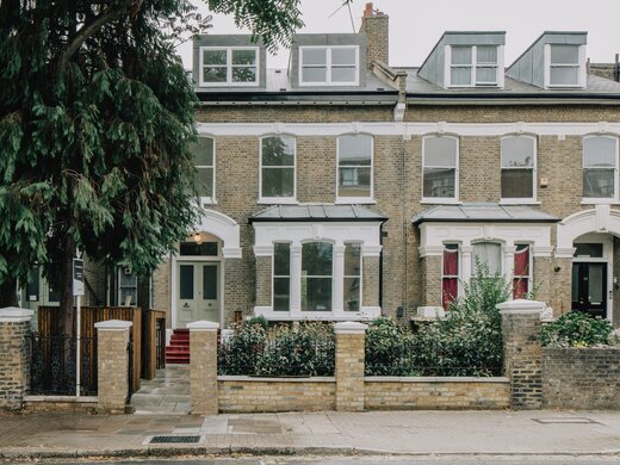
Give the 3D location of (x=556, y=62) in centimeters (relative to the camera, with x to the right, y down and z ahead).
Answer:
(828, -571, 1890)

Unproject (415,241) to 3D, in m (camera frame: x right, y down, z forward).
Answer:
(3.40, 0.29, 18.15)

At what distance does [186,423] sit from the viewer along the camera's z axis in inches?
378

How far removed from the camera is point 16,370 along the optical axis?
34.0 feet

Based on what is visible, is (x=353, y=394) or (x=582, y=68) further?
(x=582, y=68)

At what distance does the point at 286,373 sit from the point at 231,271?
25.1ft

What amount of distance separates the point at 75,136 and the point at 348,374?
21.8ft

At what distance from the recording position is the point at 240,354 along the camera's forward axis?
35.2ft

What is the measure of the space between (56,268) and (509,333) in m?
9.40

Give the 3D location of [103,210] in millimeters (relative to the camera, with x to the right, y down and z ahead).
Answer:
(-3695, -394, 10159)

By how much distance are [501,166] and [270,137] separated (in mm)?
7607

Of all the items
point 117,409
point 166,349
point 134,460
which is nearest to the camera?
point 134,460

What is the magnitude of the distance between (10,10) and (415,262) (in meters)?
12.7

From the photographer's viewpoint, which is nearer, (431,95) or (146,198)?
(146,198)

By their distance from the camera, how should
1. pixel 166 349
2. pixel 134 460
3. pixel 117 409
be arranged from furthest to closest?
pixel 166 349 > pixel 117 409 > pixel 134 460

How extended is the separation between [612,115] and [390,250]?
848 cm

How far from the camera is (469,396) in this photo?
10576 millimetres

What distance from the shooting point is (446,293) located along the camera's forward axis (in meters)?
17.3

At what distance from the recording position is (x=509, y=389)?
417 inches

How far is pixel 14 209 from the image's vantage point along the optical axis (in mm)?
9876

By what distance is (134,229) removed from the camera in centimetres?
1107

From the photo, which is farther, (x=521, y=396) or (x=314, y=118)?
(x=314, y=118)

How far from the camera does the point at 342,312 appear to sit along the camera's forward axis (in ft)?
57.0
